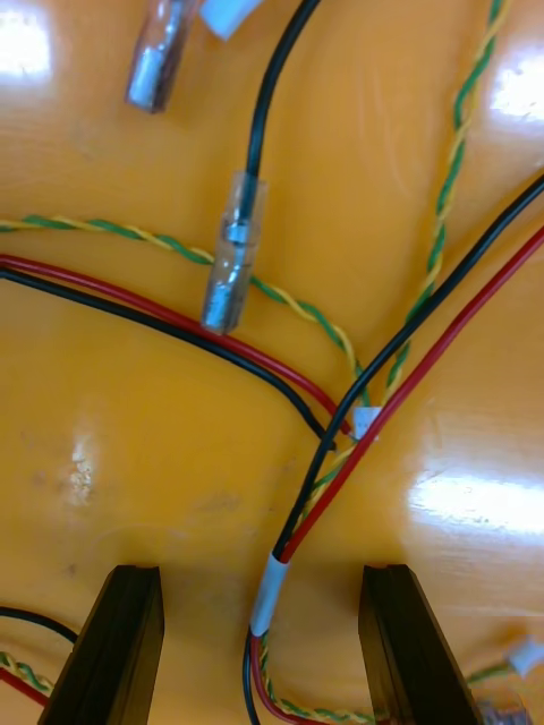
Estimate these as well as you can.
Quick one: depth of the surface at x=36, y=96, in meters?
0.063 meters
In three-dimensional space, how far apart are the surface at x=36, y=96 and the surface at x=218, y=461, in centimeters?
6.7 centimeters
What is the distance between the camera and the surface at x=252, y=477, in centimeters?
8.9 centimeters
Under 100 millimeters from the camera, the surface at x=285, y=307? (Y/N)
Y
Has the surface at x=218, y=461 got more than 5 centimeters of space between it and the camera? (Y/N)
Y
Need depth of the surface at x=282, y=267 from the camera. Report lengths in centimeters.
7.3 centimeters
